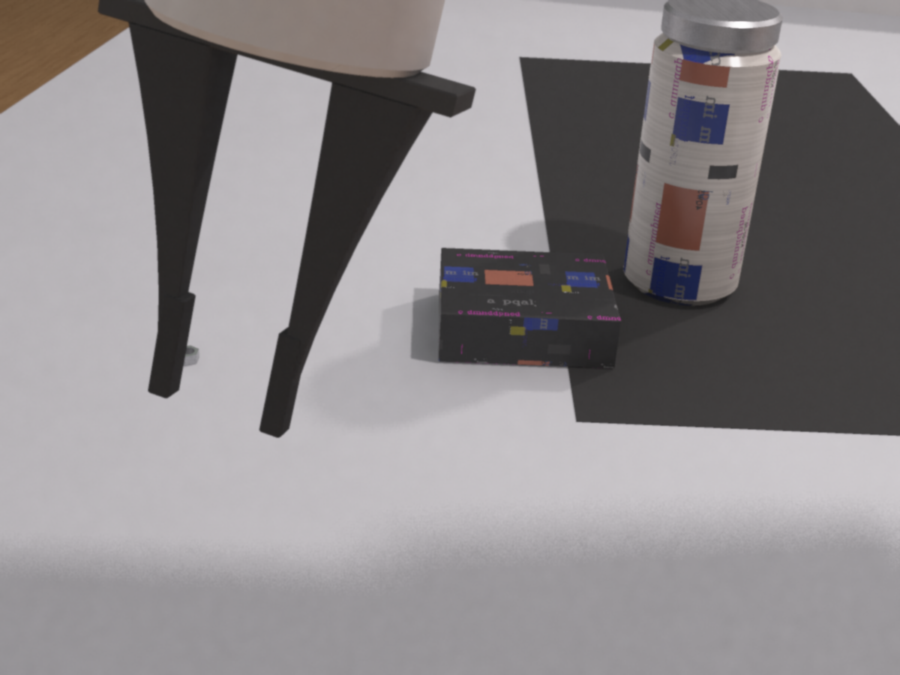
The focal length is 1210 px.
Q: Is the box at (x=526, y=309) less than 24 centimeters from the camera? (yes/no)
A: no
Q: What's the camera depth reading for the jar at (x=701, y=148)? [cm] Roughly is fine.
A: 60 centimeters
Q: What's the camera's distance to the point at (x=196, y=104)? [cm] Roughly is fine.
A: 32 centimeters
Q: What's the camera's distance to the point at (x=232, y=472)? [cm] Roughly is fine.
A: 50 centimeters
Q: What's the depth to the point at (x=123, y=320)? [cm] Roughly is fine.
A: 61 centimeters
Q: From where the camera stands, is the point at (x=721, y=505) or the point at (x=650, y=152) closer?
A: the point at (x=721, y=505)
